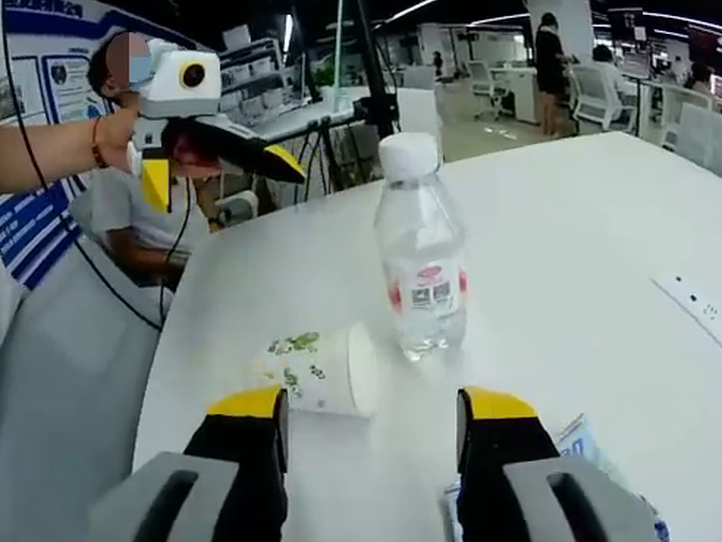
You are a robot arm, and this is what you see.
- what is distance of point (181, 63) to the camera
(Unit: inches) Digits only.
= 7.4
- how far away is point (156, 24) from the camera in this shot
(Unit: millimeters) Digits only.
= 2455
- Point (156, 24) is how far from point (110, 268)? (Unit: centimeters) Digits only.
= 464.2
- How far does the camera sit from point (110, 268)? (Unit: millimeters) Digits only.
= 310
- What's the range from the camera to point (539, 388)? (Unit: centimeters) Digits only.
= 19.6
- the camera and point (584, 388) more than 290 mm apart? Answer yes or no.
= No.
